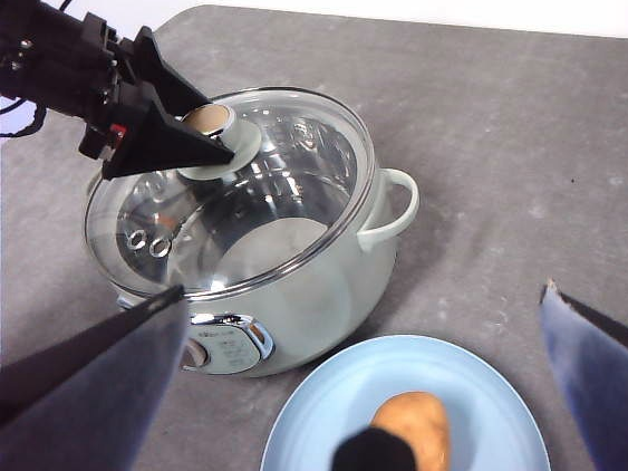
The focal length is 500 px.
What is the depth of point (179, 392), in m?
0.440
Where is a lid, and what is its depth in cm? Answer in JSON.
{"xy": [224, 233], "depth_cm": 52.7}
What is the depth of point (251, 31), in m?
0.888
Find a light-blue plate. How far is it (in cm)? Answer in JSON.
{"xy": [332, 404], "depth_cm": 40.2}
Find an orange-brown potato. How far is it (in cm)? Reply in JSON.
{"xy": [413, 415], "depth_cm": 33.6}
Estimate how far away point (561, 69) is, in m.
0.657
